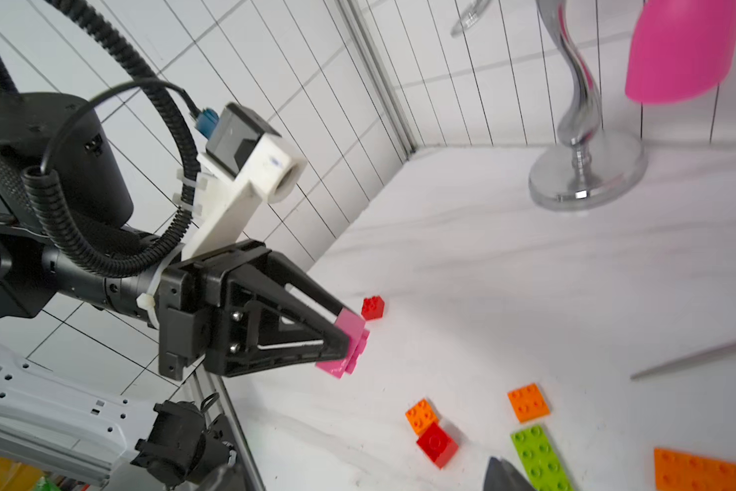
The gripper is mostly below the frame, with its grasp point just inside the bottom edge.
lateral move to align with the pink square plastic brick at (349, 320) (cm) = 1.0 to the left
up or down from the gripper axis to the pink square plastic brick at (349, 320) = down
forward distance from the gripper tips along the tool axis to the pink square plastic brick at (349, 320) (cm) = 13.1
